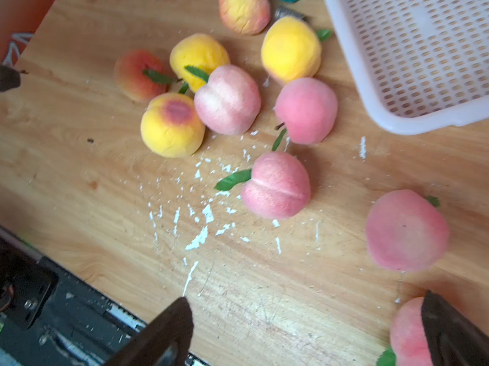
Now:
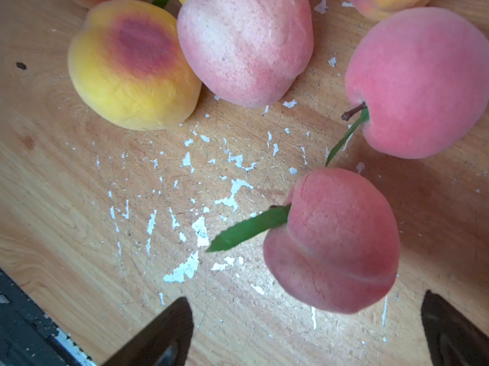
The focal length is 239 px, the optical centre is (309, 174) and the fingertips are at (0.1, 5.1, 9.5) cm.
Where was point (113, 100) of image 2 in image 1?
[163, 137]
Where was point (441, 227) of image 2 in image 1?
[339, 180]
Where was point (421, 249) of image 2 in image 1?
[331, 193]
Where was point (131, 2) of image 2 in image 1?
[171, 93]
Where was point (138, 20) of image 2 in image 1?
[175, 100]
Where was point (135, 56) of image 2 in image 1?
[174, 116]
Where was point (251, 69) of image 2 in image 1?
[230, 113]
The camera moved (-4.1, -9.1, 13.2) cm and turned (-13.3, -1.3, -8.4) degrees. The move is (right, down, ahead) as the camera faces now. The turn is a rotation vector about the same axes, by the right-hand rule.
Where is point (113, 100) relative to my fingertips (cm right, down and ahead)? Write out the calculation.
Same point in image 1: (163, 137)
Lens distortion: small
Corrected for the turn = (163, 137) rotated by (13.3, 1.3, 8.4) degrees = (171, 55)
Disparity in x = 171 − 113 = 58 px
Pixels from centre = 171 − 309 = -138 px
Depth = (focal length × move right − pixels from centre × move ahead) ÷ disparity = (239 × (-4.1) − (-138) × 13.2) ÷ 58 = (-979.9 − (-1821.6)) ÷ 58 = 841.7 ÷ 58 = 14.5 cm
Right of the camera ≈ -11.9 cm
Down from the camera ≈ -4.2 cm
From the fingertips = (right, down, depth) − fingertips = (-11.9, -4.2, 14.5) − (0.1, 5.1, 9.5) = (-12.0, -9.3, 5.0) cm
Between the fingers? no
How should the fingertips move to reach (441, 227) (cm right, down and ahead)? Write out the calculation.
Same point in image 1: (339, 180)
Lens distortion: small
Corrected for the turn = (339, 180) rotated by (13.3, 1.3, 8.4) degrees = (348, 129)
Disparity in y = 129 − 227 = -98 px
Pixels from centre = 129 − 174 = -45 px
Depth = (focal length × move down − pixels from centre × move ahead) ÷ disparity = (239 × (-9.1) − (-45) × 13.2) ÷ (-98) = (-2174.9 − (-594)) ÷ (-98) = -1580.9 ÷ (-98) = 16.1 cm
Right of the camera ≈ 8.9 cm
Down from the camera ≈ 3.4 cm
From the fingertips = (right, down, depth) − fingertips = (8.9, 3.4, 16.1) − (0.1, 5.1, 9.5) = (8.8, -1.7, 6.6) cm
Between the fingers? no
